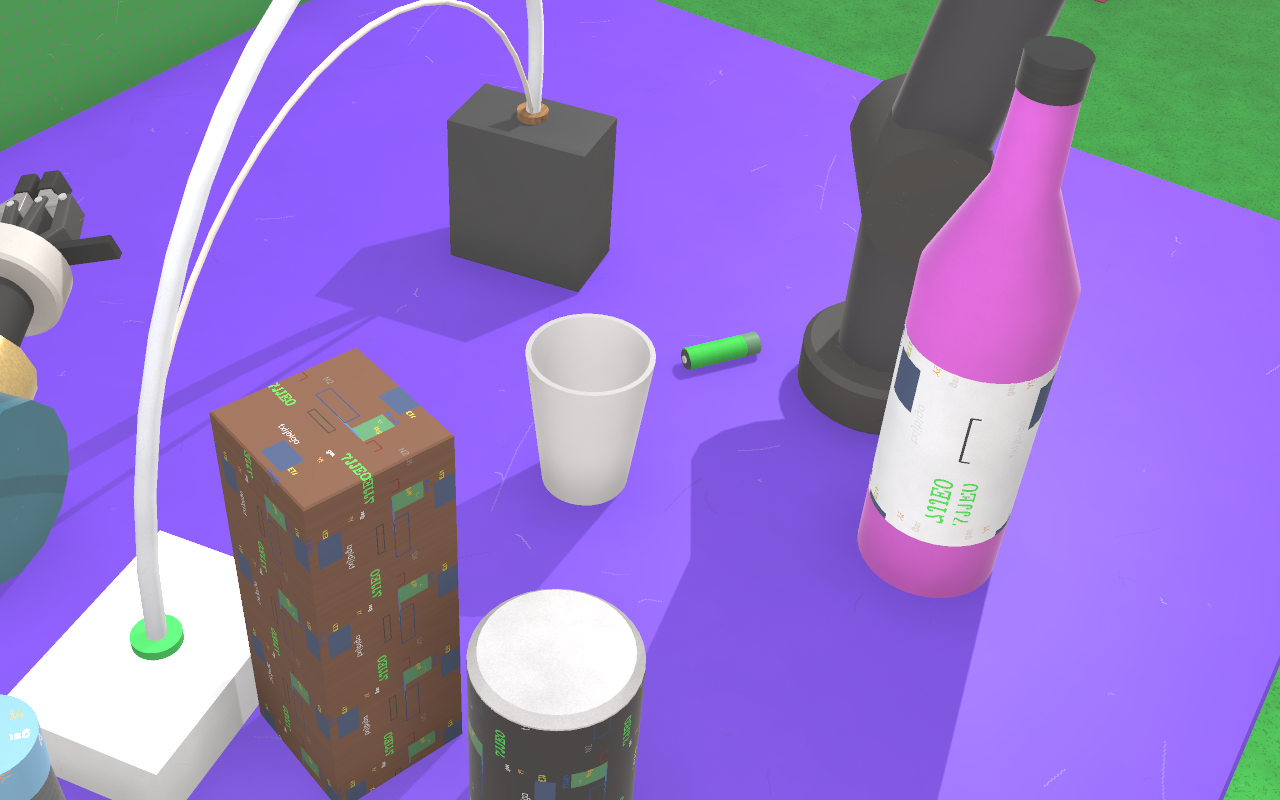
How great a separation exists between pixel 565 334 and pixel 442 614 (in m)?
0.220

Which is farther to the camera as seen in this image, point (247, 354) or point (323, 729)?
point (247, 354)

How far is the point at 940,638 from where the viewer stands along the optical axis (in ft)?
2.522

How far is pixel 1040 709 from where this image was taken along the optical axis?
0.738 meters

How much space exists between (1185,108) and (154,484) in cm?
227.4

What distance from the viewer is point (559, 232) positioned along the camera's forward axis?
0.950 metres

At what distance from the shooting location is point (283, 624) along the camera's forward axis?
619 mm

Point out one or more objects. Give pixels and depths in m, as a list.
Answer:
- can (554, 699): 0.587 m
- battery (721, 350): 0.920 m

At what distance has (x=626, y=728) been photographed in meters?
0.606

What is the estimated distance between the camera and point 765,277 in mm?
1003

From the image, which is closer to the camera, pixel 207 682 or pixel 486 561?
pixel 207 682

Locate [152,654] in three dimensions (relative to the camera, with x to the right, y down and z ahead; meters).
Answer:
(-0.222, 0.116, 0.674)

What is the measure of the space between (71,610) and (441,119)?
52.2 centimetres

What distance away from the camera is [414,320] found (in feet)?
3.096

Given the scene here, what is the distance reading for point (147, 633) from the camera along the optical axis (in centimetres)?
67.7

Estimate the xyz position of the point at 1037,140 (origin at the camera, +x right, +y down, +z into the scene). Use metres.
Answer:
(0.171, -0.112, 0.634)

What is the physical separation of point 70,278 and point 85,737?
11.69 inches

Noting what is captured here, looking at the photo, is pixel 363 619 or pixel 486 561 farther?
pixel 486 561
